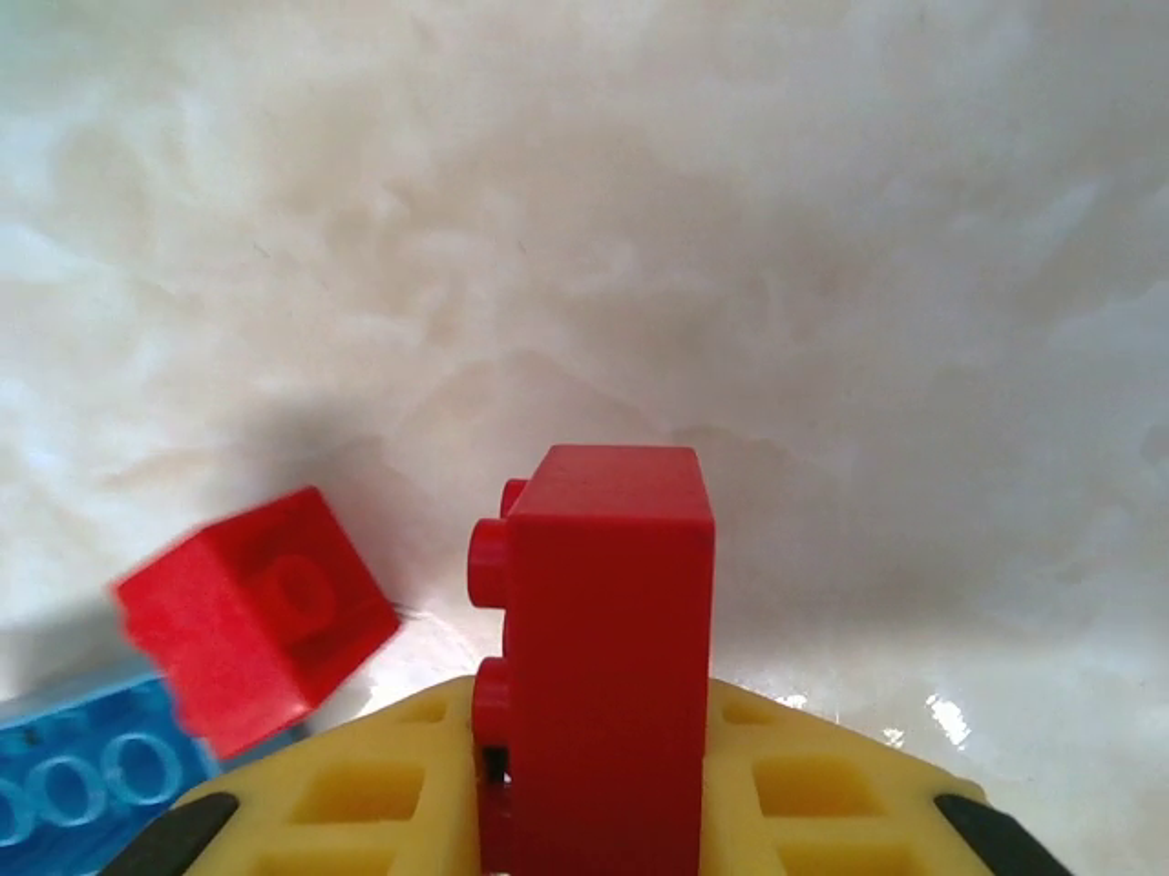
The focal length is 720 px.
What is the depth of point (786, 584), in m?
0.121
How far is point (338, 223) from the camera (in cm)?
12.5
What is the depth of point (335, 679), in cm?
11.0
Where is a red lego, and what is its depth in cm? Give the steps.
Pixel: (262, 610)
Endpoints: (166, 678), (357, 557)
Size in pixels = √((357 - 166)² + (678 - 557)²) = 226 px
Real size ≈ 3.5 cm
Distance from the camera = focal length × real size / size in pixels = 720 × 3.5 / 226 = 11.2 cm
